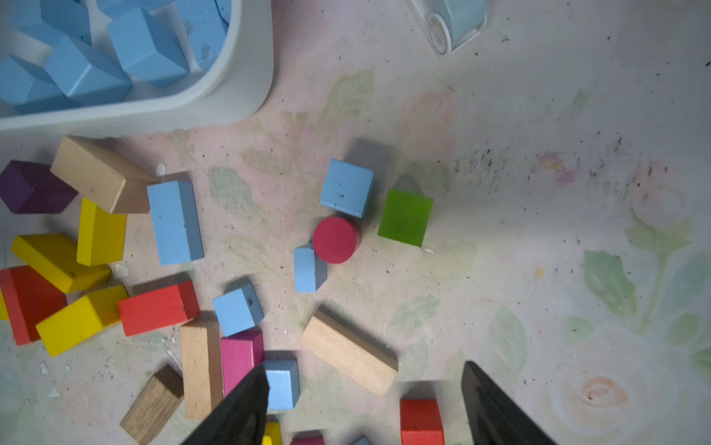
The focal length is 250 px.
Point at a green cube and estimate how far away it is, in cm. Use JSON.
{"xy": [405, 217], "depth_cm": 16.0}
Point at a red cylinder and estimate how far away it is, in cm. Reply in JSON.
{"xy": [334, 240], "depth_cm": 16.6}
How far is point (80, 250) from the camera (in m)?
0.198
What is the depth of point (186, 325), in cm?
20.6
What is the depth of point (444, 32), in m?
0.156
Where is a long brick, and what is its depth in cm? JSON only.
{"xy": [174, 223], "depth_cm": 19.6}
